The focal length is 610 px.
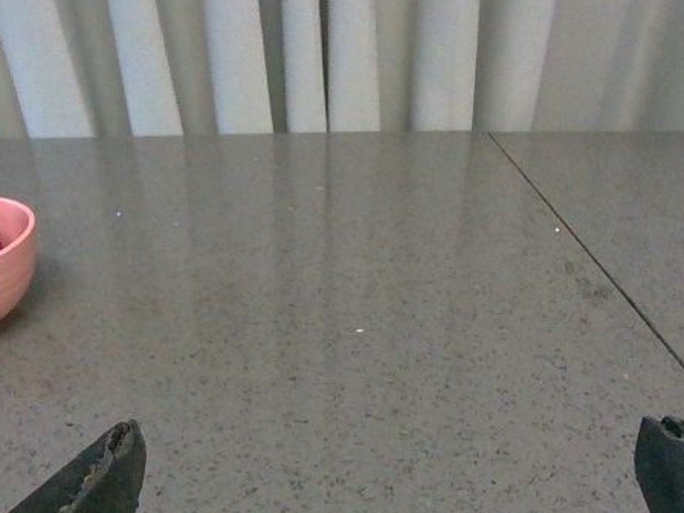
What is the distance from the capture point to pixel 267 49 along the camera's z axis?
27.25 inches

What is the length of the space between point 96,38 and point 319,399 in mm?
569

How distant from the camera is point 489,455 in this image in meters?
0.253

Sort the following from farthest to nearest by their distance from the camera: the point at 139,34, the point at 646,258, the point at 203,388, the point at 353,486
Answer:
the point at 139,34
the point at 646,258
the point at 203,388
the point at 353,486

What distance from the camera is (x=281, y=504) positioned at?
229 millimetres

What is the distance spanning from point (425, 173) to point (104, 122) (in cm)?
39.3

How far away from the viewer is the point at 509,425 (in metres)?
0.272

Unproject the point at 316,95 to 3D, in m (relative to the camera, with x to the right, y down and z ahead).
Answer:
(-0.029, -0.181, 0.700)

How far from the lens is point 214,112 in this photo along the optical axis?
725mm

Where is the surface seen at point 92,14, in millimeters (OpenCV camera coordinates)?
(-274, -265, 673)

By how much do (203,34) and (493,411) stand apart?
1.842 feet

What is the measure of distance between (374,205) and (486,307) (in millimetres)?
179

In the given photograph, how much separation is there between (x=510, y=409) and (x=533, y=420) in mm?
11

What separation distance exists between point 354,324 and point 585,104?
0.531m

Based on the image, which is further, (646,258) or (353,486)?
(646,258)

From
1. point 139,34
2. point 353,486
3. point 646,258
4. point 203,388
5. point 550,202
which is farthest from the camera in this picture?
point 139,34

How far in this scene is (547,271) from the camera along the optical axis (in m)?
0.411

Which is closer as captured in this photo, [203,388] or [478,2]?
[203,388]

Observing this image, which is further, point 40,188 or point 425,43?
point 425,43

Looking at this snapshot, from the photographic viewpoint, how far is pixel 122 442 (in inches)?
3.50

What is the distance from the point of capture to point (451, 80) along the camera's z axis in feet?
2.312

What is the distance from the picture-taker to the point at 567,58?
71.1 cm

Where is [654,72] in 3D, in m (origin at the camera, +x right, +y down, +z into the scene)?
(0.367, -0.216, 0.737)
